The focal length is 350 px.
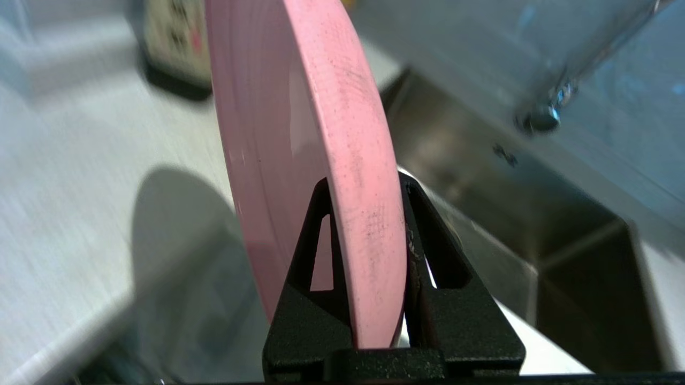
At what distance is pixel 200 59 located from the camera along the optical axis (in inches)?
12.66

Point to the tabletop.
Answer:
(80,187)
